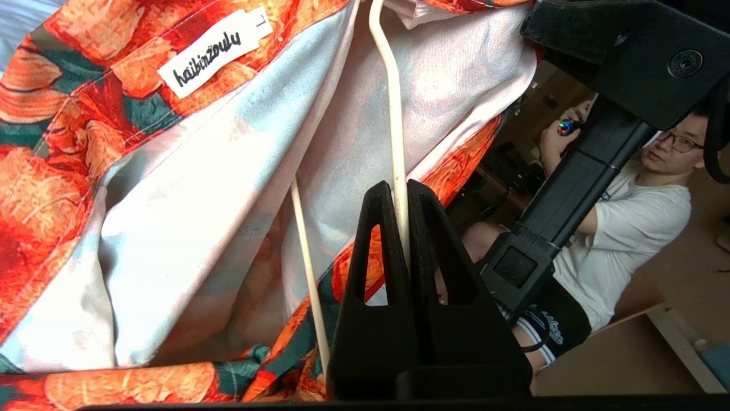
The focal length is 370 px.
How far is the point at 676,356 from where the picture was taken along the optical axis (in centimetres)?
135.2

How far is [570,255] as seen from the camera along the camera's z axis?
1260mm

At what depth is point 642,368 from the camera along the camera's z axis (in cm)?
140.7

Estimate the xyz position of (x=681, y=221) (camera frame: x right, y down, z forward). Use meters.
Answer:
(0.909, 0.034, 1.042)

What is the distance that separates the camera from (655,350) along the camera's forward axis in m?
1.398

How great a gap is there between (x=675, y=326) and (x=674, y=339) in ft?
0.177

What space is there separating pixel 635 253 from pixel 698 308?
54.7 centimetres

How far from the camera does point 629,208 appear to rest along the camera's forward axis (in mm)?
1049

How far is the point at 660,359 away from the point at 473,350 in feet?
5.862

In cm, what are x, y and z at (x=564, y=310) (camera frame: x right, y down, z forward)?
(69.3, 34.4, 126.1)

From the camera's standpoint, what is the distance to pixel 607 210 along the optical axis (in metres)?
1.050

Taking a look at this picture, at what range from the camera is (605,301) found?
1.288m

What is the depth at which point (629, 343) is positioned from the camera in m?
1.462

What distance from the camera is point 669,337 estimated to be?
4.469ft

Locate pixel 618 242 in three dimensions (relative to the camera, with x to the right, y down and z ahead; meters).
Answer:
(0.761, 0.098, 1.091)
